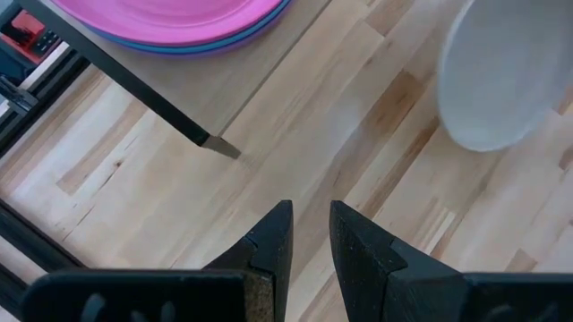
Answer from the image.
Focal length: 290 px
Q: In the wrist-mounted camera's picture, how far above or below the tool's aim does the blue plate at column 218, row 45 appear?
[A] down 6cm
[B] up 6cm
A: B
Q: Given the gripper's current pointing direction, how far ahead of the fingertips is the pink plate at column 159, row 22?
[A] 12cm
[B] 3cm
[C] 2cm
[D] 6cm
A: A
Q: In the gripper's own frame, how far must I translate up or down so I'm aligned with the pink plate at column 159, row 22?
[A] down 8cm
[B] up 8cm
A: B
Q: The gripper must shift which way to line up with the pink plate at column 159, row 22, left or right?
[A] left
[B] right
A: A
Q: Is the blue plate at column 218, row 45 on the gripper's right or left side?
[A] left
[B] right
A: A
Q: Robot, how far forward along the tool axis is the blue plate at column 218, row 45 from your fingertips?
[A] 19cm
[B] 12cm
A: B
